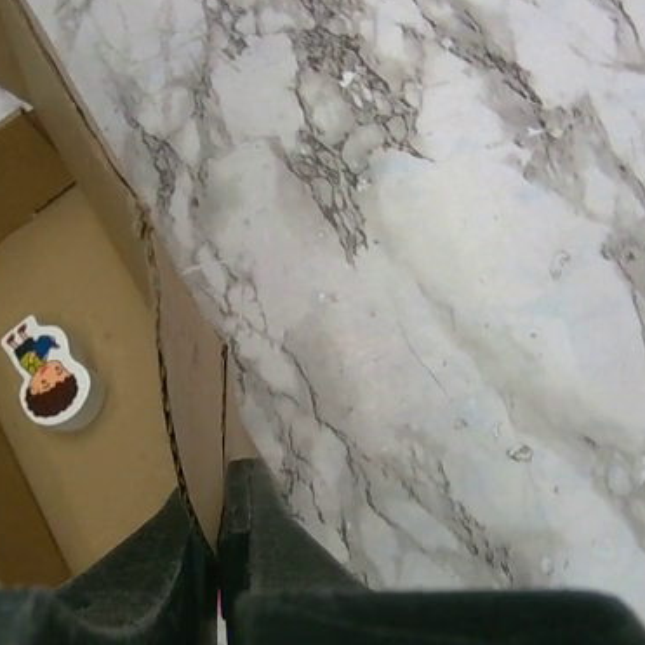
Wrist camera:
Right now, the box near <30, 225> is 21.1 cm from the gripper tips.
